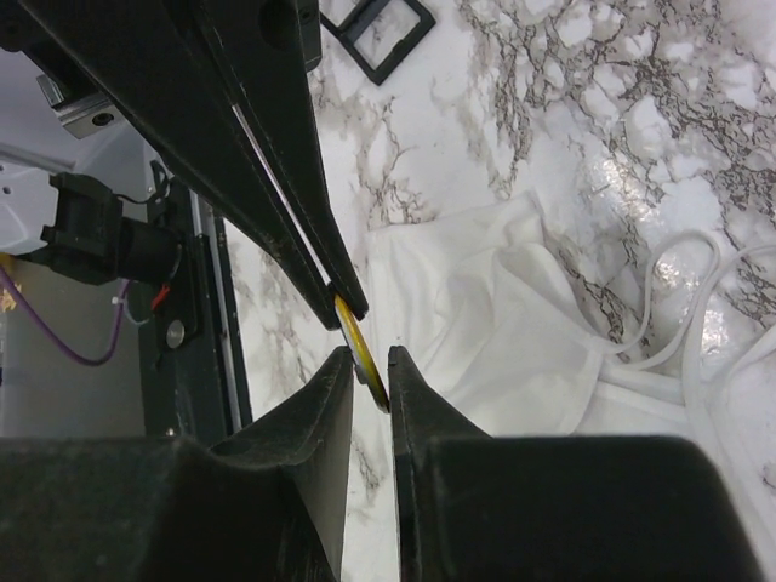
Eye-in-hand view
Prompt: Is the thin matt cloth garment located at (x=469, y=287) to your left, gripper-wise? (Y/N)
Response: N

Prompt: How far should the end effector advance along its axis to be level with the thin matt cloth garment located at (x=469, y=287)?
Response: 121 millimeters

